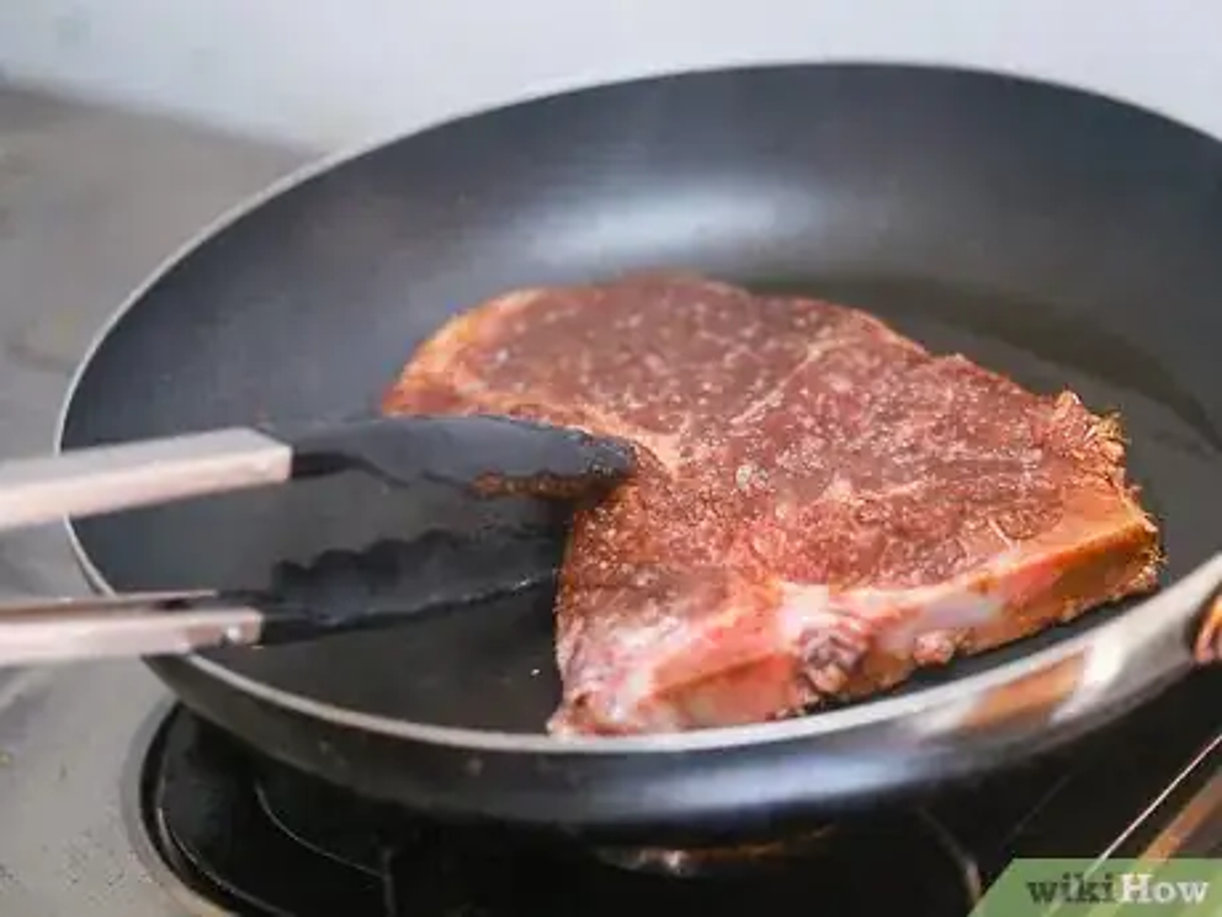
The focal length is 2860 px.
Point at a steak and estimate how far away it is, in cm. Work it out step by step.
Position in the image: (787, 498)
Edge pixels: (383, 407), (1154, 572)
Apparent span = √((1154 - 383)² + (572 - 407)²) = 788 px
Real span ≈ 17.5 cm
Depth = focal length · real span / apparent span = 2860 · 17.5 / 788 = 63.5 cm
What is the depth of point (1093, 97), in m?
0.72
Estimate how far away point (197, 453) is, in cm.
55.5
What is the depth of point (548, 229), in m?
0.77
